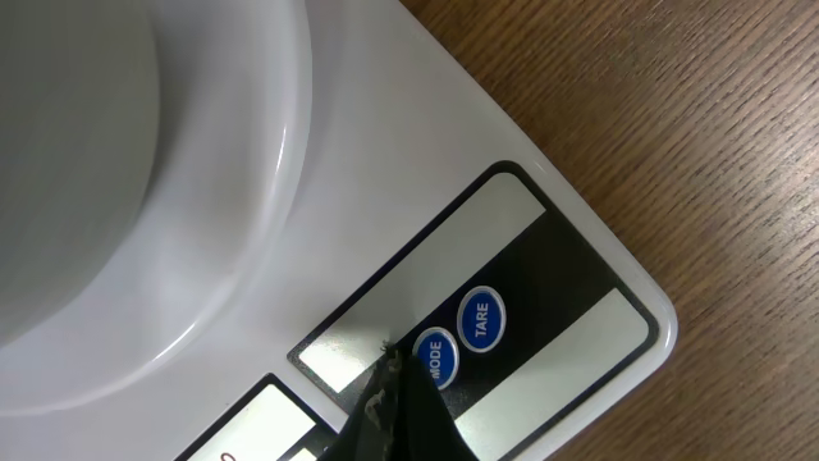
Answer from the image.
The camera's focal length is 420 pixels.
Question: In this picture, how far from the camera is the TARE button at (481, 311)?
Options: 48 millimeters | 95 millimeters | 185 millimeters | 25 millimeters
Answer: 95 millimeters

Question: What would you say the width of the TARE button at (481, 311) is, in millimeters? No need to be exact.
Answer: 11 millimeters

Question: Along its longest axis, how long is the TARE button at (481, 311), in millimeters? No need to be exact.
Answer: 16 millimeters

